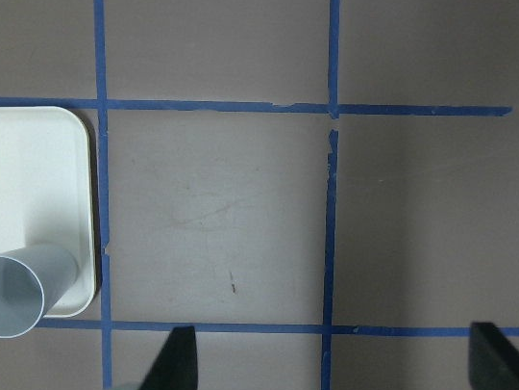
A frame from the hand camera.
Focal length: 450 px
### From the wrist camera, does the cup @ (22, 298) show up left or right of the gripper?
Left, no doubt.

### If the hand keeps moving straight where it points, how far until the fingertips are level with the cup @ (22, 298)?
About 28.5 cm, forward only.

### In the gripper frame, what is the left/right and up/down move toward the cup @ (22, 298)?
It's 29.6 cm left and 10.3 cm down in the gripper's frame.

